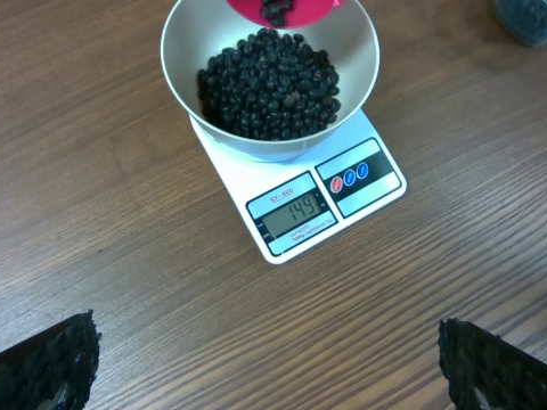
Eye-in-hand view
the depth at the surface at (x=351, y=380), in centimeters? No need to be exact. 31
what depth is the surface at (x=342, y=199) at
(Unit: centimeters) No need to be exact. 34
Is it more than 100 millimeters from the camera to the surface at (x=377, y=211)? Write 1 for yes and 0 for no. 1
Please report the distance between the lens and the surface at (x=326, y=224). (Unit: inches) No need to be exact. 13
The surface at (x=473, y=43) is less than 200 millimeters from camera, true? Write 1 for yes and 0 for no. 0
